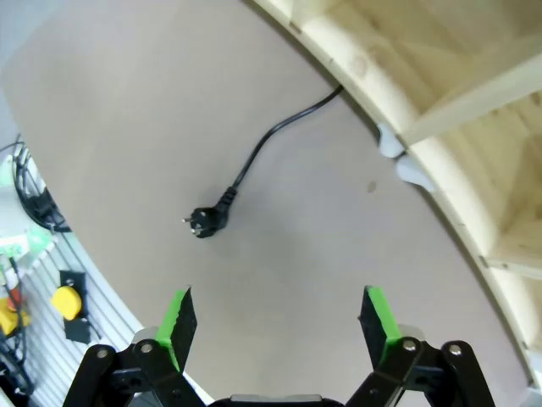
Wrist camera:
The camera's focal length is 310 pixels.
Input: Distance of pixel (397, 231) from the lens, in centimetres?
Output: 38.5 centimetres.
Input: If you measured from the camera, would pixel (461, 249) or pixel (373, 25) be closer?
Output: Pixel (373, 25).
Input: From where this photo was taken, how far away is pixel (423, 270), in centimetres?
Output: 38.6 centimetres.
